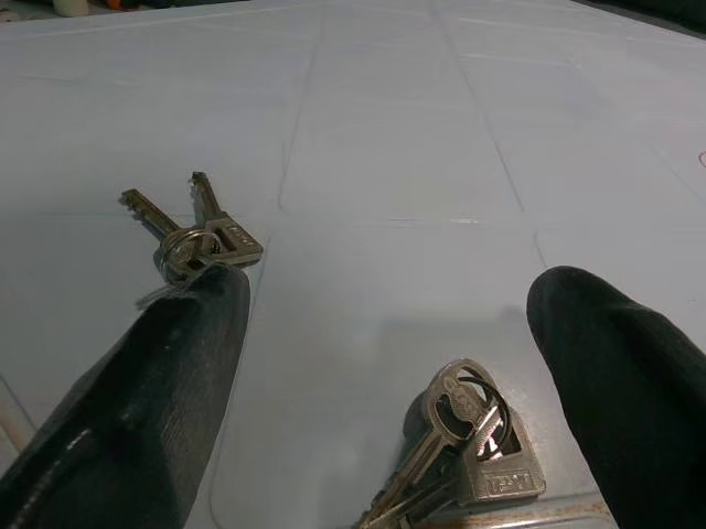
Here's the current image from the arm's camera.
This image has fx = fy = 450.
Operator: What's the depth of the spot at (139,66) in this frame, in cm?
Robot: 25.5 cm
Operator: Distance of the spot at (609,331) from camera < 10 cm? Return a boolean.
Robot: true
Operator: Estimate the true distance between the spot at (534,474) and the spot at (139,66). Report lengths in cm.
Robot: 27.4 cm
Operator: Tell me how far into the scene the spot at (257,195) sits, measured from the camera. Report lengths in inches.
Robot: 7.2 in
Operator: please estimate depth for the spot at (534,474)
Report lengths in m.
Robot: 0.111 m
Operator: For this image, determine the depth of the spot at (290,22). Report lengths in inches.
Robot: 13.9 in
